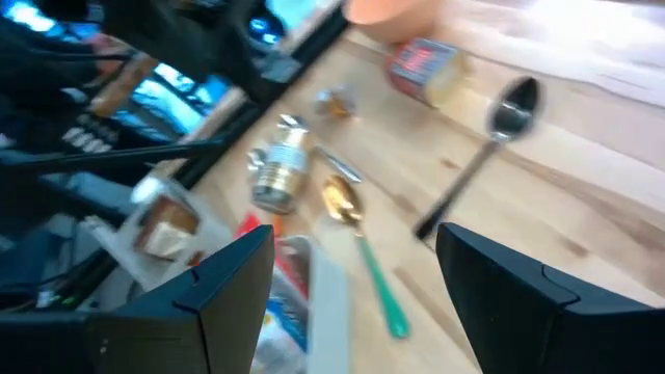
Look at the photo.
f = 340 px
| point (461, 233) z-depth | 101 mm |
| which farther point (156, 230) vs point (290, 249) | point (156, 230) |
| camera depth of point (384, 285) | 348 mm |
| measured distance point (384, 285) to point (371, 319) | 36 mm |
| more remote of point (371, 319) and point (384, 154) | point (384, 154) |
